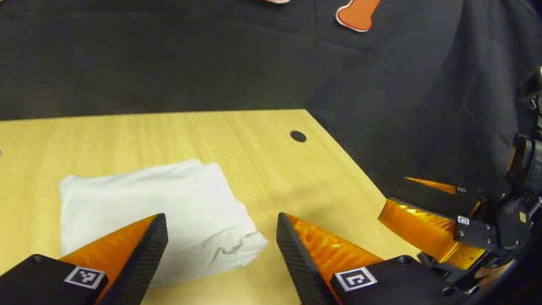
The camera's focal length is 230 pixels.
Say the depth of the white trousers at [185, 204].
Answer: 41.2 centimeters
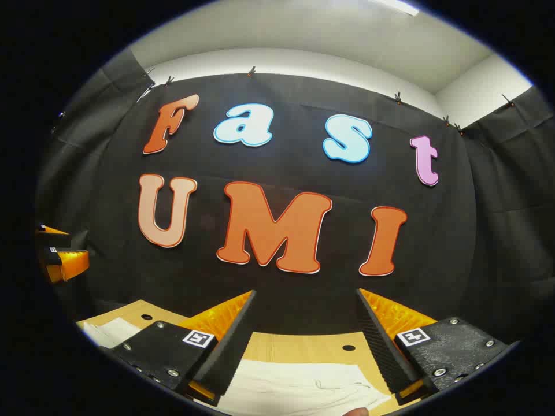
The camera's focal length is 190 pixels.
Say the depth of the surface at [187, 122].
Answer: 57.1 centimeters
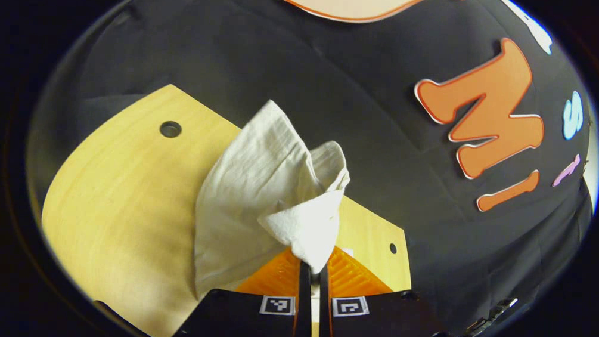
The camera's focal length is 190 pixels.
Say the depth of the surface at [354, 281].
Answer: 8.3 centimeters
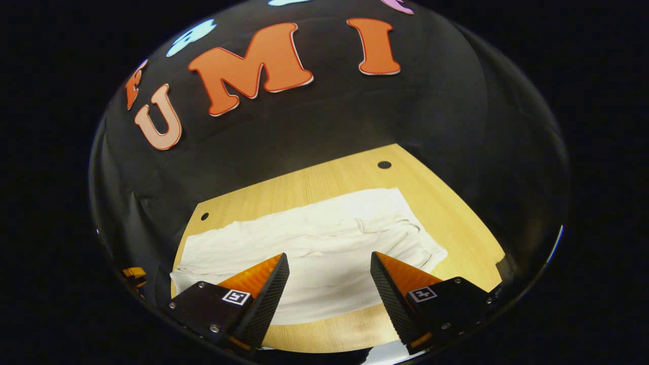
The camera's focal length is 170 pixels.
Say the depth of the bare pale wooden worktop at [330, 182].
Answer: 56.0 centimeters
